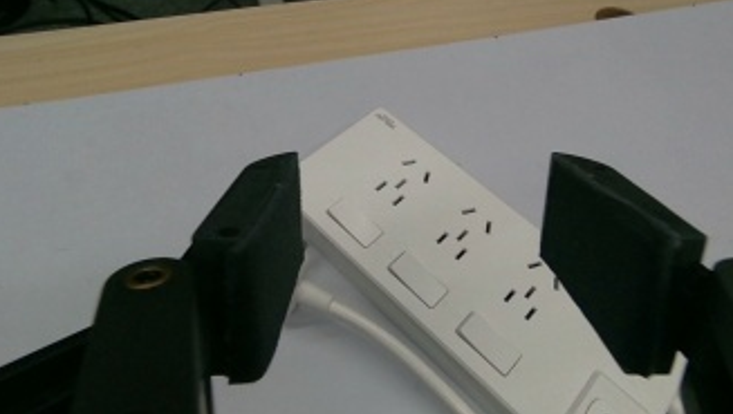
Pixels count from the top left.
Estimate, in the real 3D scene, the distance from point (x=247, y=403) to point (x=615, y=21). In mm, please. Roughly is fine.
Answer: ~399 mm
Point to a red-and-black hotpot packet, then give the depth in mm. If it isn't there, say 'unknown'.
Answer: unknown
